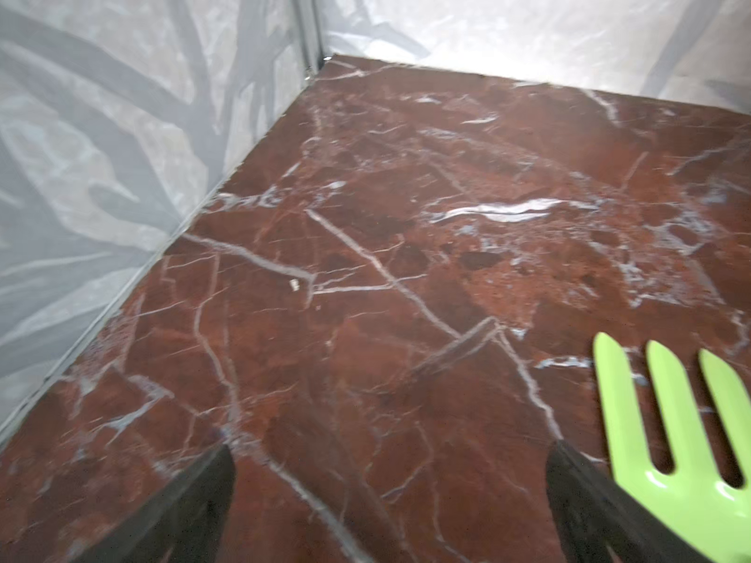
<question>Measure the gap from the fingertips to the green hand rake located at (699, 507). Report lengths in m. No need to be exact.</question>
<answer>0.14 m</answer>
